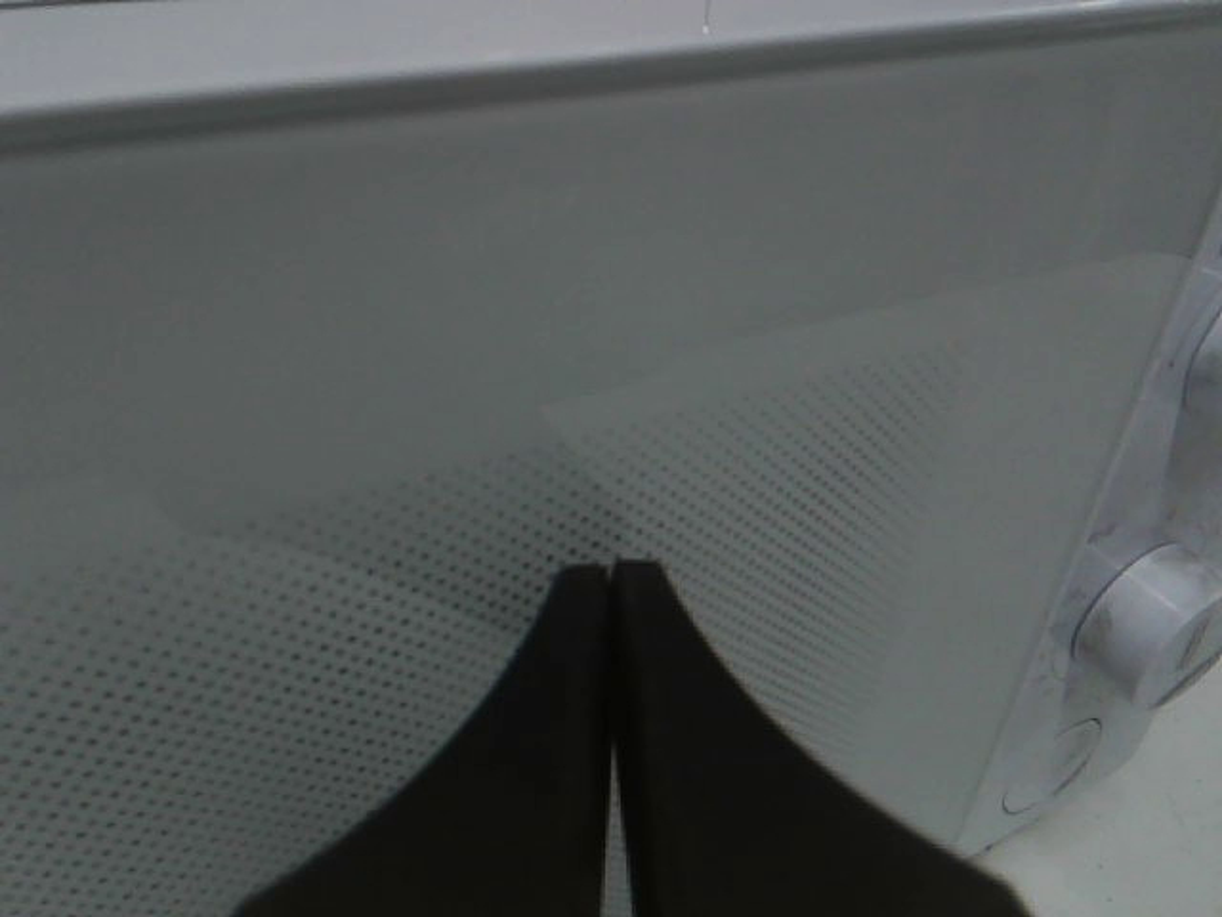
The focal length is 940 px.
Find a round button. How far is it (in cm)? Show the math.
Location: (1152, 631)
Edges: (1115, 681), (1207, 566)
Span in pixels = √((1207 − 1115)² + (681 − 566)²) = 147 px
True span ≈ 3.8 cm
Distance from the camera = focal length × true span ÷ span in pixels = 940 × 3.8 ÷ 147 = 24.3 cm
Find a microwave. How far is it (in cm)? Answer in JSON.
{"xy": [409, 310], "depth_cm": 9.9}
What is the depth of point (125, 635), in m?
0.099
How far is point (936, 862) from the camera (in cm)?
6.0
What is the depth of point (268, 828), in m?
0.121
